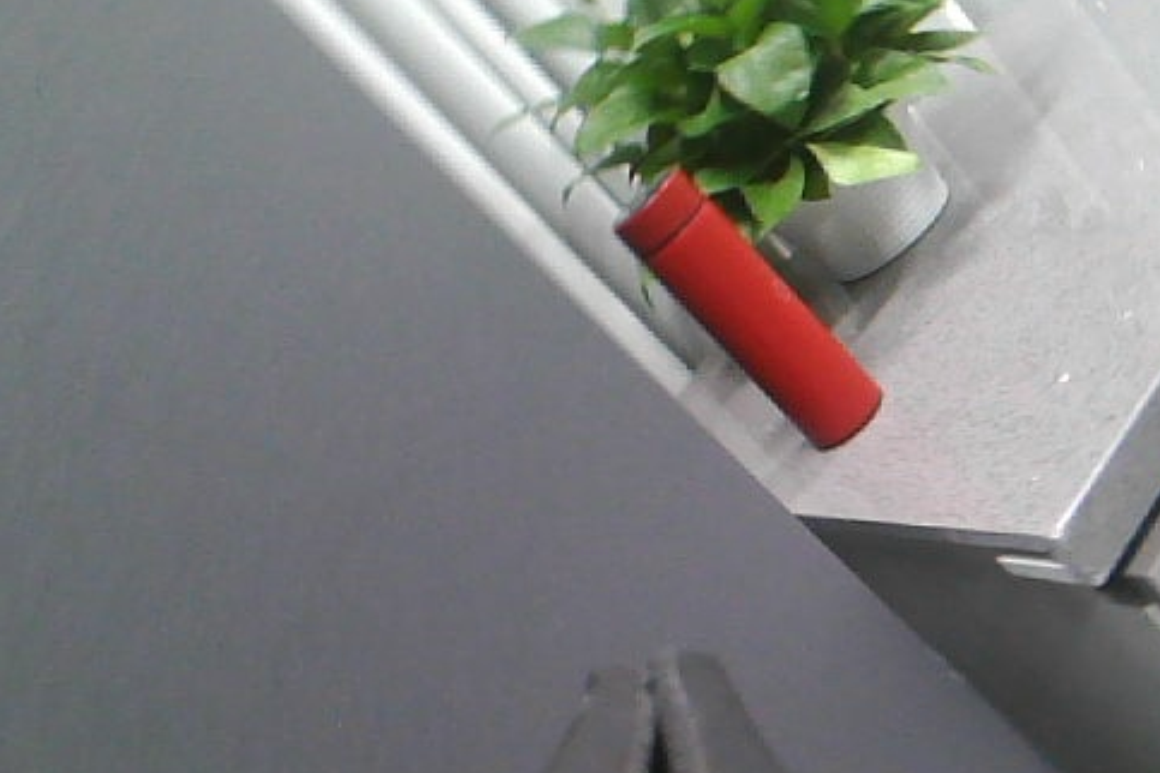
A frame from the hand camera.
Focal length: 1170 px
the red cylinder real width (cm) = 6
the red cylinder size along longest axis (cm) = 24
